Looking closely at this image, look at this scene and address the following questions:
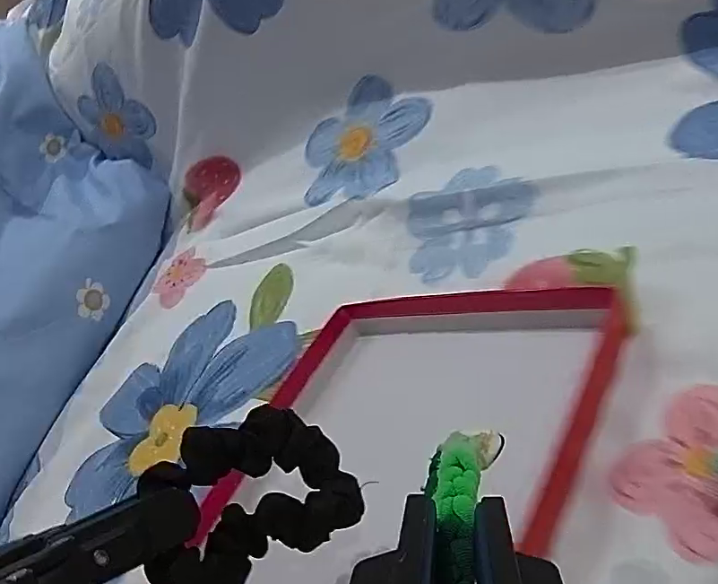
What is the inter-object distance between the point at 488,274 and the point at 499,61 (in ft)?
0.648

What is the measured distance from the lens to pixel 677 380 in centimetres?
22.2

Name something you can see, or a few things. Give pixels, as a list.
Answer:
- green braided bracelet (457,472)

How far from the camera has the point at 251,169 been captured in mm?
633

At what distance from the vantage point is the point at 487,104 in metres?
0.442

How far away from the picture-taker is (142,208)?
0.700m

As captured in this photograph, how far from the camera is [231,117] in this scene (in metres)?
0.604

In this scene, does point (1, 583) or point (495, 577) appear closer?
point (495, 577)

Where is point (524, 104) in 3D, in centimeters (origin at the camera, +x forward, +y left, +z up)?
(42.2, -13.0, 15.7)

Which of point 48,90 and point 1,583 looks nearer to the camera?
point 1,583

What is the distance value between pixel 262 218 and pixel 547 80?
1.042 ft

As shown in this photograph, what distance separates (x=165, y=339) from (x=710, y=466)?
1.698 ft

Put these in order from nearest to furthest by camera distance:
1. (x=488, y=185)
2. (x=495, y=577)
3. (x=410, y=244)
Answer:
(x=495, y=577) → (x=488, y=185) → (x=410, y=244)

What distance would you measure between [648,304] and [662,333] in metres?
0.022

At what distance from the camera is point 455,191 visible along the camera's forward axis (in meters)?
0.422

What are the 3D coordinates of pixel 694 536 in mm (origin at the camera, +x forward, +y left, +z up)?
(165, -125, -90)

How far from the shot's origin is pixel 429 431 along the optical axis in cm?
29.2

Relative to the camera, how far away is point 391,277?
0.432 metres
